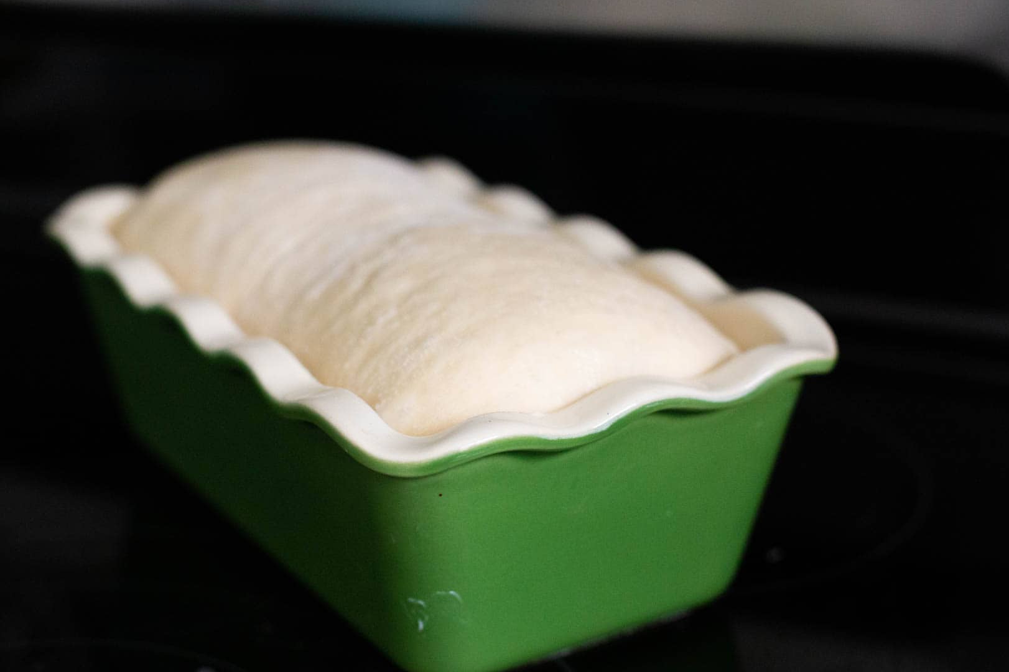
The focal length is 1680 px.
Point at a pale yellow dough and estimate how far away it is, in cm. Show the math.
Position in the image: (410, 281)
Edges: (137, 206), (719, 362)
Size in the image = √((719 − 137)² + (362 − 206)²) = 603 px
True size ≈ 17.7 cm
Distance = focal length × true size ÷ size in the image = 1680 × 17.7 ÷ 603 = 49.3 cm
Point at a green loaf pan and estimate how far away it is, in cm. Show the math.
Position in the image: (463, 488)
Edges: (127, 410), (754, 511)
Size in the image = √((754 − 127)² + (511 − 410)²) = 635 px
True size ≈ 17.3 cm
Distance = focal length × true size ÷ size in the image = 1680 × 17.3 ÷ 635 = 45.8 cm
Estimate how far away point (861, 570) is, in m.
0.53
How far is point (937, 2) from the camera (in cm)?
60.7
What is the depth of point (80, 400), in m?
0.65
